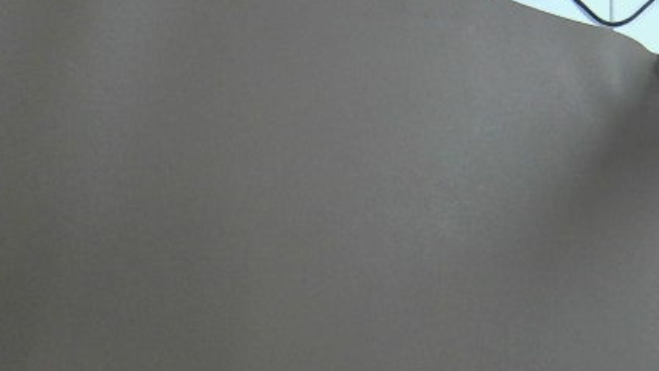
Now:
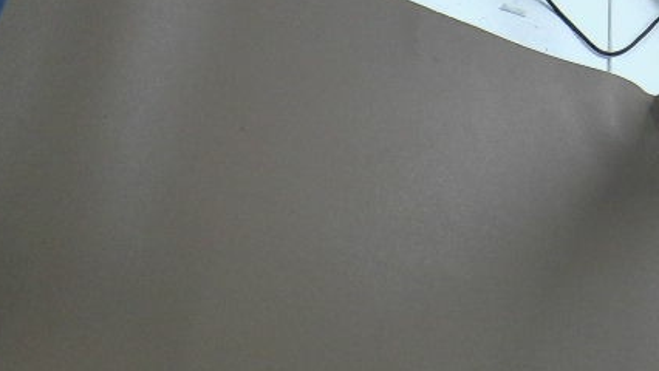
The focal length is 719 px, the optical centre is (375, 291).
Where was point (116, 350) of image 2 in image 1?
[84, 312]
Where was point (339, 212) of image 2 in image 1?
[324, 171]
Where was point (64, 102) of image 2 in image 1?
[30, 56]
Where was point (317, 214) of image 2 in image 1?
[301, 173]
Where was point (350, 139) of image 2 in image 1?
[336, 97]
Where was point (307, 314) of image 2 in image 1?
[290, 277]
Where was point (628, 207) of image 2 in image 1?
[633, 169]
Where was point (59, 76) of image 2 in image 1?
[25, 29]
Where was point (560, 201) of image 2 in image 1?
[560, 162]
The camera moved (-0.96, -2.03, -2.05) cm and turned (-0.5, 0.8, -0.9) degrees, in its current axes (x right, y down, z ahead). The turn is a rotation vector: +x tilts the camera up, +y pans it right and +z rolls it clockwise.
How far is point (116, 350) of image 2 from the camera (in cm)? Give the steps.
In image 1: (84, 312)
Lens distortion: small
Without the rotation = (84, 312) rotated by (0.5, -0.8, 0.9) degrees = (72, 301)
Disparity in y = 301 - 350 = -49 px
Pixels from centre = 301 - 291 = 10 px
Depth = (focal length * move down - pixels from centre * move ahead) / disparity = (719 * (-2.03) - 10 * (-2.05)) / (-49) = (-1459.57 - (-20.5)) / (-49) = -1439.07 / (-49) = 29.4 cm
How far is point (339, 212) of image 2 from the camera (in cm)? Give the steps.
In image 1: (324, 171)
Lens distortion: small
Without the rotation = (324, 171) rotated by (0.5, -0.8, 0.9) degrees = (316, 164)
Disparity in y = 164 - 212 = -48 px
Pixels from centre = 164 - 291 = -127 px
Depth = (focal length * move down - pixels from centre * move ahead) / disparity = (719 * (-2.03) - (-127) * (-2.05)) / (-48) = (-1459.57 - 260.35) / (-48) = -1719.92 / (-48) = 35.8 cm
